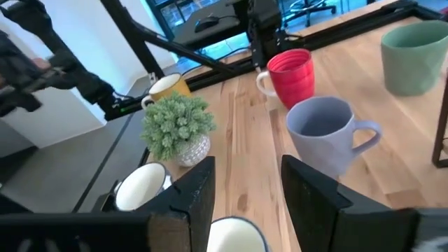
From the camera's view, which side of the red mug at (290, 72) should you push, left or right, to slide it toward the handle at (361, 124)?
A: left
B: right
A
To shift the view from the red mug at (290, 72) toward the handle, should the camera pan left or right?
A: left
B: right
B
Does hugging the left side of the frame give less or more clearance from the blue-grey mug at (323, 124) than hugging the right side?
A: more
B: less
A
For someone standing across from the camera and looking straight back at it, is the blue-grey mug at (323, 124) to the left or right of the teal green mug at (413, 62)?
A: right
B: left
A
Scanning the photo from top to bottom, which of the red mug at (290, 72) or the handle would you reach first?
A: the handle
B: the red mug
B
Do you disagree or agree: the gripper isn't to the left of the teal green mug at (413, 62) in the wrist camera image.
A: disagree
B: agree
A
